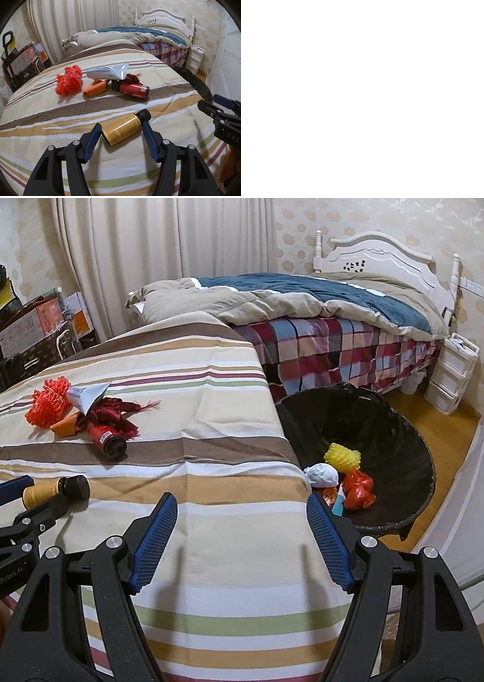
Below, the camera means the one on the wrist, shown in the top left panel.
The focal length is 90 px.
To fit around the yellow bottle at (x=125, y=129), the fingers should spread 2.3 centimetres.
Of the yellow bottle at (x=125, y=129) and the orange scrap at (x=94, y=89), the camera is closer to the yellow bottle.
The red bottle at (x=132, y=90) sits 16.0 centimetres from the camera.
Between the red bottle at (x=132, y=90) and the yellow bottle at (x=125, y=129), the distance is 7.5 centimetres.
